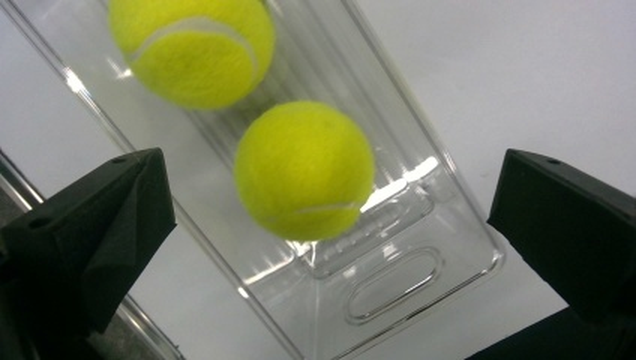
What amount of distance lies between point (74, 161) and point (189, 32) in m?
0.129

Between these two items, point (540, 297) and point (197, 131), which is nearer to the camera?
point (197, 131)

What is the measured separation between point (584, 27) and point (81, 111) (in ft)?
0.947

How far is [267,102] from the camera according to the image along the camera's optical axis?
188mm

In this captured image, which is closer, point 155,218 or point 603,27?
point 155,218

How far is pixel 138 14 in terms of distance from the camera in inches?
4.95

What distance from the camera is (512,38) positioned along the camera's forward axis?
0.588 ft

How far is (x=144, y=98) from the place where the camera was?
18.8cm

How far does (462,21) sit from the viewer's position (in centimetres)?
17.7

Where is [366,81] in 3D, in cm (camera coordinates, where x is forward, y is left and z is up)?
(18.5, -2.8, 5.6)

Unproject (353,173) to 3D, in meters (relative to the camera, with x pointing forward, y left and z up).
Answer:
(0.137, -0.015, 0.003)

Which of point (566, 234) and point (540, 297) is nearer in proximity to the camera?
point (566, 234)

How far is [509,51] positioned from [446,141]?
5.9cm

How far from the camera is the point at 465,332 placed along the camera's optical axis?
0.728 feet

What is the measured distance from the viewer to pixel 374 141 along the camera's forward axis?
7.59 inches

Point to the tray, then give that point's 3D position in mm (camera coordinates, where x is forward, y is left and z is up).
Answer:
(419, 276), at (212, -66, -63)

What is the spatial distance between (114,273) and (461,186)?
185 millimetres

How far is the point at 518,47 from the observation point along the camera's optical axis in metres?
0.180
